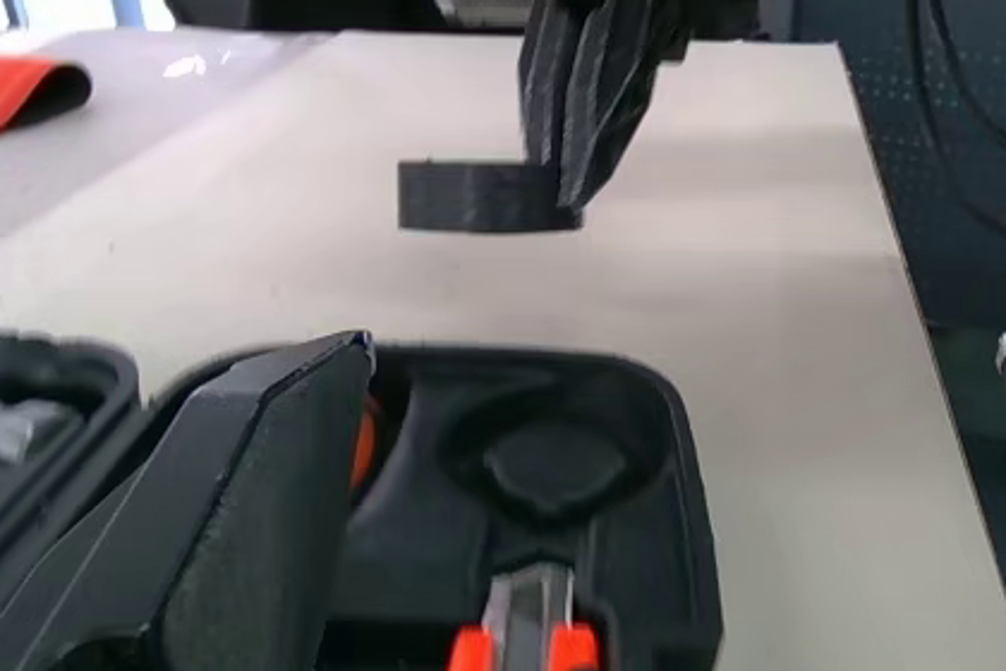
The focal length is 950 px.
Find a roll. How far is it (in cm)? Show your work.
Location: (485, 192)
Endpoints: (398, 197), (556, 197)
Size in the image = 556 - 398 = 158 px
True size ~ 4.5 cm
Depth = focal length * true size / size in the image = 950 * 4.5 / 158 = 27.1 cm
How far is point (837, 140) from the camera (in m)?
0.511
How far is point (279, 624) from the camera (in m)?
0.074
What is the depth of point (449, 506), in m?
0.219
